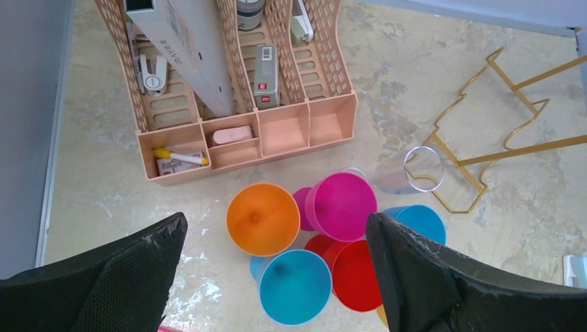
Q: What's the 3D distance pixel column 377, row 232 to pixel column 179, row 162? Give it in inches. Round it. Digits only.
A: 15
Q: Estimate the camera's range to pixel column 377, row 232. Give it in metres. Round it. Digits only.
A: 0.13
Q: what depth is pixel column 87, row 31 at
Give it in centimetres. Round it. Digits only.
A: 48
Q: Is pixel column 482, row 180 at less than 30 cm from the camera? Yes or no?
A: No
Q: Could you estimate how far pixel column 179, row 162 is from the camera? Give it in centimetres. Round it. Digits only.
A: 46
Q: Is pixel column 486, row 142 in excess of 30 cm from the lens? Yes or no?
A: Yes
